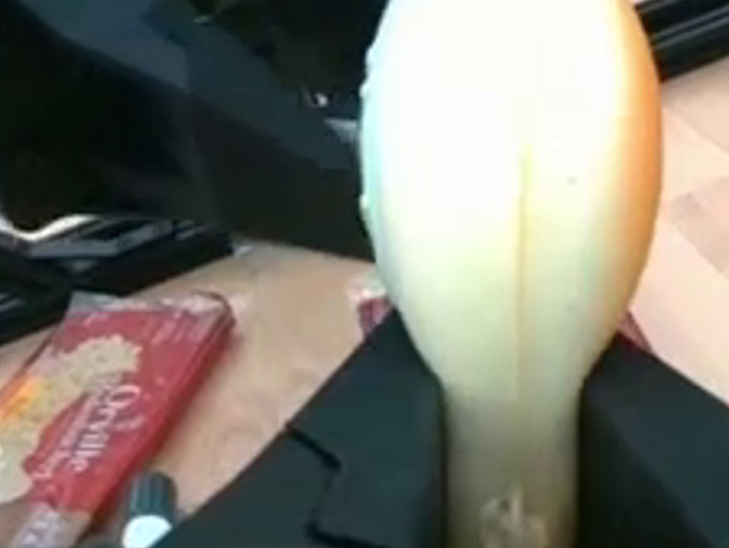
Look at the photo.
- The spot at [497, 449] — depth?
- It's 3.3in away.
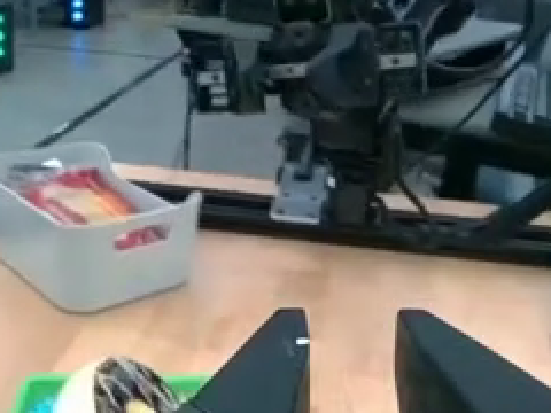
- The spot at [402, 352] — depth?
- It's 3.9in away.
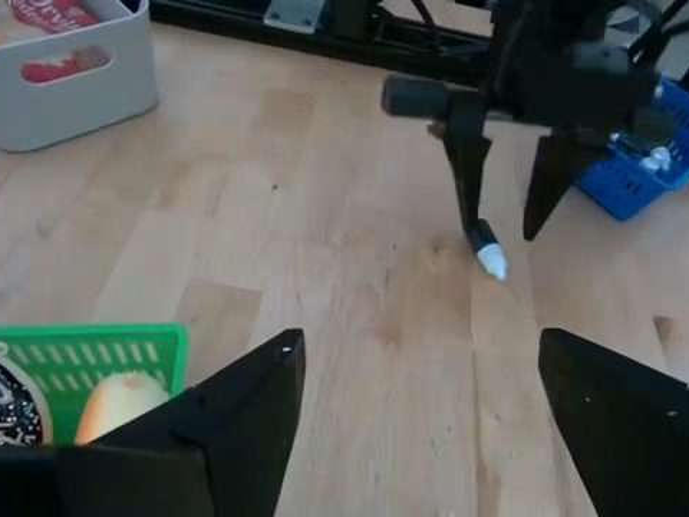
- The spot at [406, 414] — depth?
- It's 10.5in away.
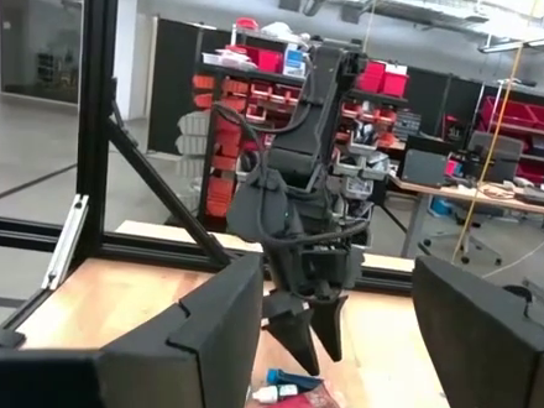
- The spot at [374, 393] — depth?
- It's 18.4in away.
